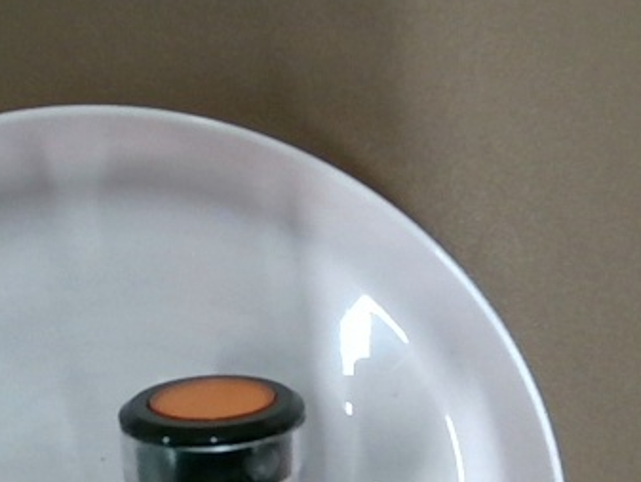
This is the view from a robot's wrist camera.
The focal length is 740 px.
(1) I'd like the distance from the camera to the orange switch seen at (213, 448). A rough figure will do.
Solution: about 0.12m
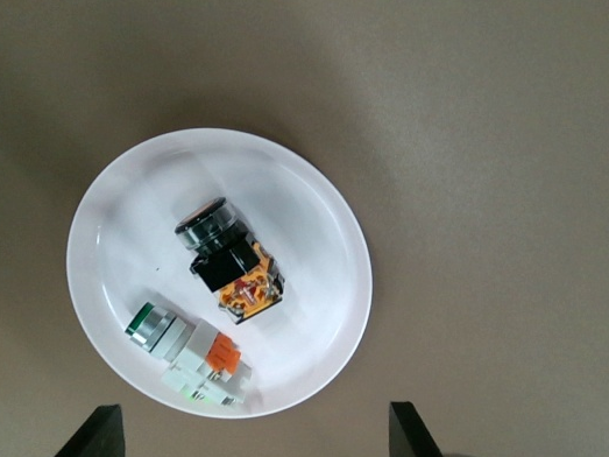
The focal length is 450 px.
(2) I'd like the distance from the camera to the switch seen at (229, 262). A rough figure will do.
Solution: about 0.25m
